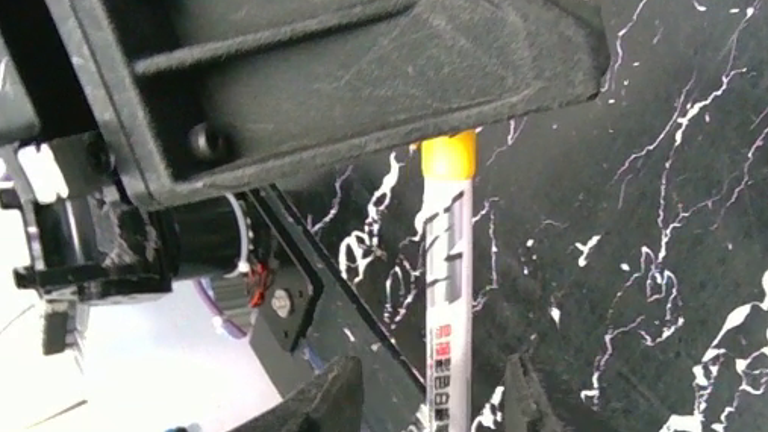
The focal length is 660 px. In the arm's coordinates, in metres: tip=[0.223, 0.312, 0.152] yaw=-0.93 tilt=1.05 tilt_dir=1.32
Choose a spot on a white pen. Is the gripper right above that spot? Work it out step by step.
White pen: pixel (446, 352)
Spot straight below the gripper: (712, 303)
Gap right in the picture ≈ 0.006 m (as if seen from straight overhead; perspective puts the point's pixel left of the landing spot)
Gap up in the picture ≈ 0.004 m
Picture right, in the arm's axes = (cos(yaw), sin(yaw)) = (cos(-0.93), sin(-0.93)) = (0.598, -0.802)
Picture up, in the arm's axes = (-sin(yaw), cos(yaw)) = (0.802, 0.598)
Move = gap right × picture right + gap up × picture up = 0.006 × (0.598, -0.802) + 0.004 × (0.802, 0.598) = (0.007, -0.002) m
Target = tip + move = (0.223, 0.312) + (0.007, -0.002) = (0.230, 0.310) m
Distance to move = √(0.007² + (-0.002)²) = 0.007 m
Lined up (within 0.02 m)? 0.007 < 0.02, so yes
